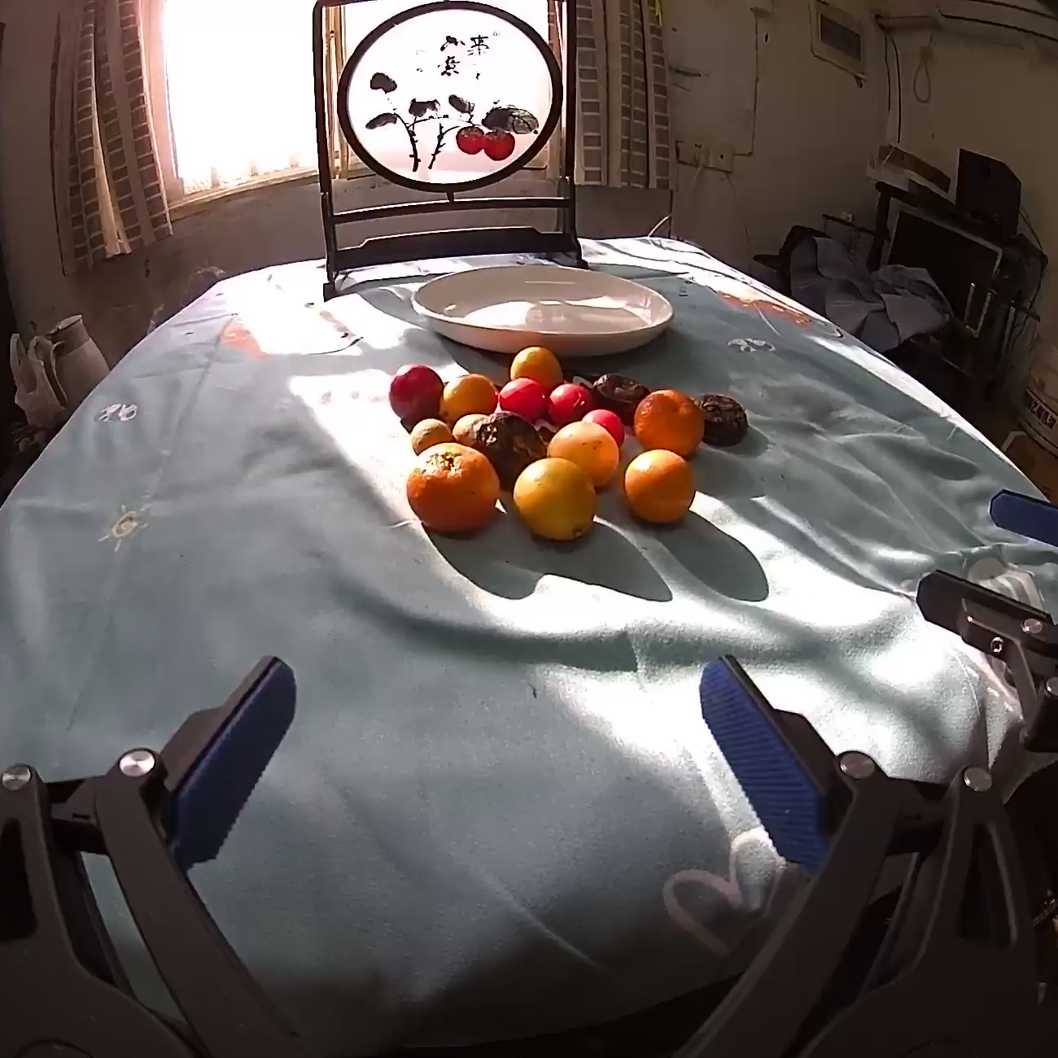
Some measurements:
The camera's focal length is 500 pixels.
Which direction, left or right from the camera's perspective, does the orange at pixel x=452, y=487 travel if someone pushes it directly away from the dark wrinkled fruit at pixel x=723, y=413? Format: JSON Answer: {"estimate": "left"}
Which arrow key, right or left, moves a cursor on this image from the orange at pixel x=452, y=487 toward the dark wrinkled fruit at pixel x=723, y=413? Format: JSON Answer: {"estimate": "right"}
